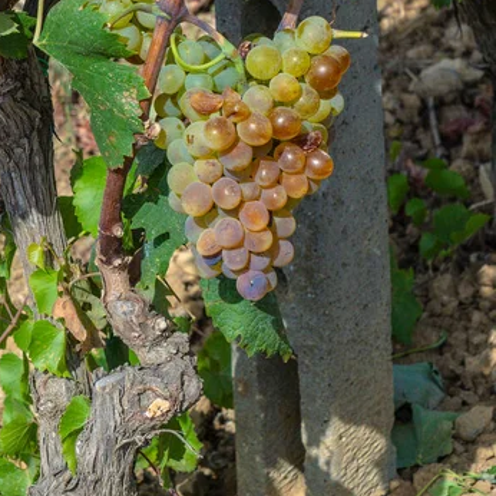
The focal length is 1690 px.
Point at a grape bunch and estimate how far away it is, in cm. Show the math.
Location: (250, 148)
Edge pixels: (218, 274), (284, 30)
Size in the image = √((284 − 218)² + (274 − 30)²) = 253 px
Physical size ≈ 15.6 cm
Depth = focal length × physical size ÷ size in the image = 1690 × 15.6 ÷ 253 = 104.2 cm
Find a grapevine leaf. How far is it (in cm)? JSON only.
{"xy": [98, 73], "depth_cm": 105.3}
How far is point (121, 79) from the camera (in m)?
1.045
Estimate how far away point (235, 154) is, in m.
1.028
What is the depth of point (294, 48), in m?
1.033
